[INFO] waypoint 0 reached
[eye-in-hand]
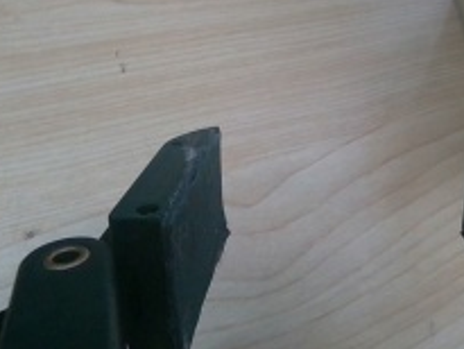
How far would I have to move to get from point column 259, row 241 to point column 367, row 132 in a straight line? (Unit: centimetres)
6.0 cm

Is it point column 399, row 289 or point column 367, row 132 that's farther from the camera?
point column 367, row 132

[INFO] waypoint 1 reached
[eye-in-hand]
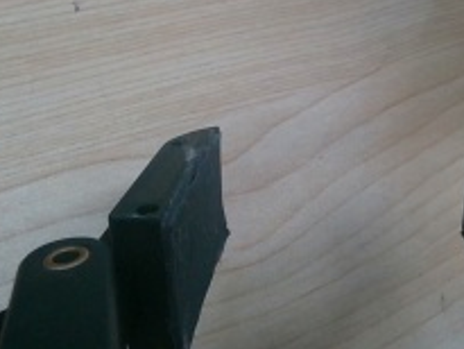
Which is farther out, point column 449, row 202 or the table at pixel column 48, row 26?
the table at pixel column 48, row 26

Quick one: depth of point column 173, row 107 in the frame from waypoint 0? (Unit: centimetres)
18.4 cm

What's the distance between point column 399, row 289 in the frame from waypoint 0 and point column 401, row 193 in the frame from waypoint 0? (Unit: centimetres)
3.4 cm

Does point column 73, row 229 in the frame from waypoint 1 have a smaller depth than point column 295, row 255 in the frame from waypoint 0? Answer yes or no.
yes

